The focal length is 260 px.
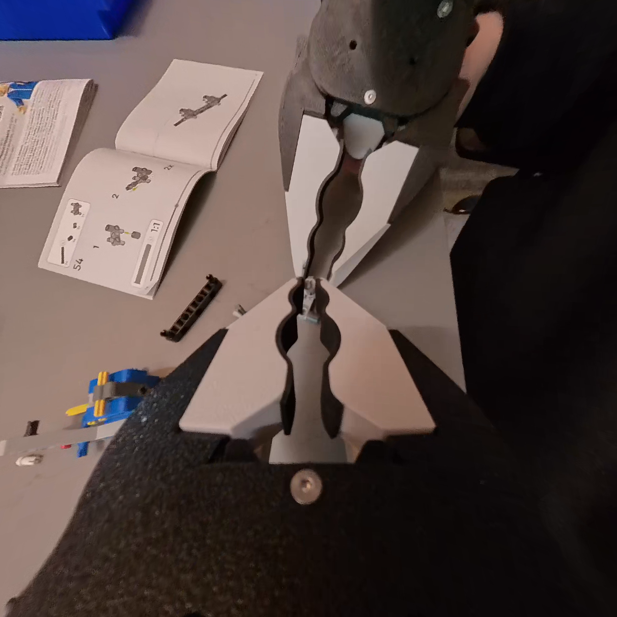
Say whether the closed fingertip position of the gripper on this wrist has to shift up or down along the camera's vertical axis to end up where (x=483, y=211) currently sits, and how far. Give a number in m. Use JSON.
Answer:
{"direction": "up", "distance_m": 0.069}

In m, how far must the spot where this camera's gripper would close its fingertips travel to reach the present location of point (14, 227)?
0.267

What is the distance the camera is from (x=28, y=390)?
0.179 metres

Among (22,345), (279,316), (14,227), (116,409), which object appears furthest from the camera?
(14,227)

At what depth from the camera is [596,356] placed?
0.120 meters

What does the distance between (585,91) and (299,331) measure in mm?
251

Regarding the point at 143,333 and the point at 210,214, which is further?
the point at 210,214

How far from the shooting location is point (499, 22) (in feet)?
0.511

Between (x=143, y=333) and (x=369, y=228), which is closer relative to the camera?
(x=369, y=228)

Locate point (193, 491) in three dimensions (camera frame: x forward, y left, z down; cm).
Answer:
(4.9, 2.2, 3.5)

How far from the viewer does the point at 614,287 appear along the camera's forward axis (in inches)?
4.74

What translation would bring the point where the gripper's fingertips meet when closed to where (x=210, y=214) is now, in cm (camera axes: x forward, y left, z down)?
(6.8, 8.3, -6.5)

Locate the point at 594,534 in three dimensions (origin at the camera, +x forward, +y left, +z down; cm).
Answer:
(11.4, -12.6, 10.0)

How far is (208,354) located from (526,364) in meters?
0.169

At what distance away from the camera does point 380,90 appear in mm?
129

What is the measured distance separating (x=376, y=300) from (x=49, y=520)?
0.247 m

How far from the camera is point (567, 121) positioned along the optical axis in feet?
0.618

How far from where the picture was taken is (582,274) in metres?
0.136

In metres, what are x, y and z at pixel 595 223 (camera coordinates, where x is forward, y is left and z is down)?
(0.139, -0.154, -0.046)

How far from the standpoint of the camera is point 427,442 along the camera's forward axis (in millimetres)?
62

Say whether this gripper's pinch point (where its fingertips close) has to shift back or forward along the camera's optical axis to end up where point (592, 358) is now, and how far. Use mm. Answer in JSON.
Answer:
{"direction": "back", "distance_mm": 31}

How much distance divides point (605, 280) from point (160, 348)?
260mm

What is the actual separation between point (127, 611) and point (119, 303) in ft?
0.671

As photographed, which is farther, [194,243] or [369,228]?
[194,243]

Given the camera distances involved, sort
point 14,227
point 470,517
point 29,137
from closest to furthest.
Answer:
point 470,517 < point 14,227 < point 29,137

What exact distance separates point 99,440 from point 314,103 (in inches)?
9.34

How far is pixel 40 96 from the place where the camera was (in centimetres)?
25.7
